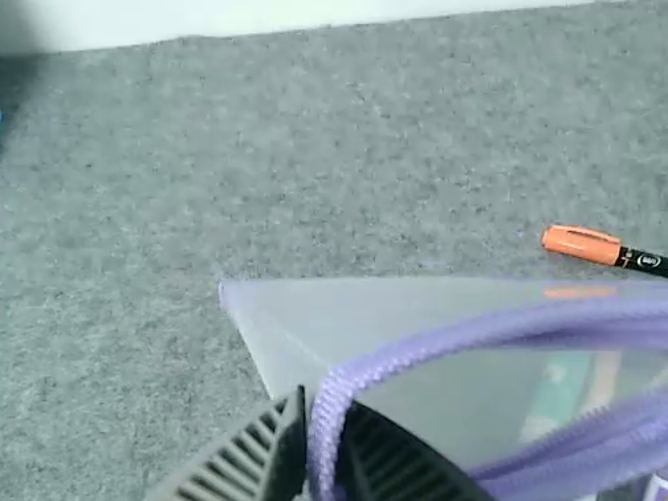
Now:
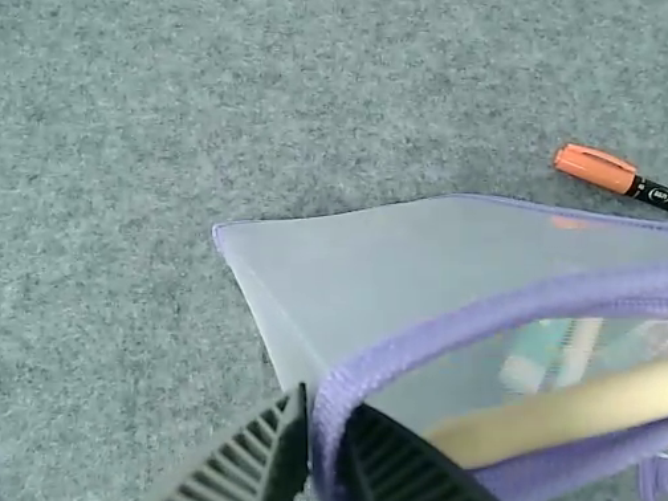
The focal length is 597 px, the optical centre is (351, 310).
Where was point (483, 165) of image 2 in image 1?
[475, 251]
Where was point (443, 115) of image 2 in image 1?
[433, 215]
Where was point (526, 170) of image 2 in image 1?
[517, 253]
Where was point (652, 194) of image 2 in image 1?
[641, 260]
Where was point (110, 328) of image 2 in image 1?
[122, 422]
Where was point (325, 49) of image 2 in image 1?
[323, 173]
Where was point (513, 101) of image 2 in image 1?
[496, 198]
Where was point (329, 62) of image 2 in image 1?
[327, 182]
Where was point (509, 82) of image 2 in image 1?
[490, 184]
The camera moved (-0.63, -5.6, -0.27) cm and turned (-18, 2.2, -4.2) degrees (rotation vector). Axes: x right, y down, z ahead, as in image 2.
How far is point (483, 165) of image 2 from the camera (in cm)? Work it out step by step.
Same point in image 1: (475, 251)
Lens distortion: small
Corrected for the turn = (475, 251) rotated by (18, -2.2, 4.2) degrees = (472, 60)
Disparity in y = 60 - 165 = -105 px
Pixels from centre = 60 - 310 = -250 px
Depth = (focal length * move down - pixels from centre * move ahead) / disparity = (597 * (-5.6) - (-250) * (-0.27)) / (-105) = (-3343.2 - 67.5) / (-105) = -3410.7 / (-105) = 32.5 cm
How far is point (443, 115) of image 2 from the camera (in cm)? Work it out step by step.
Same point in image 1: (433, 215)
Lens distortion: small
Corrected for the turn = (433, 215) rotated by (18, -2.2, 4.2) degrees = (432, 13)
Disparity in y = 13 - 115 = -102 px
Pixels from centre = 13 - 310 = -297 px
Depth = (focal length * move down - pixels from centre * move ahead) / disparity = (597 * (-5.6) - (-297) * (-0.27)) / (-102) = (-3343.2 - 80.19) / (-102) = -3423.39 / (-102) = 33.6 cm
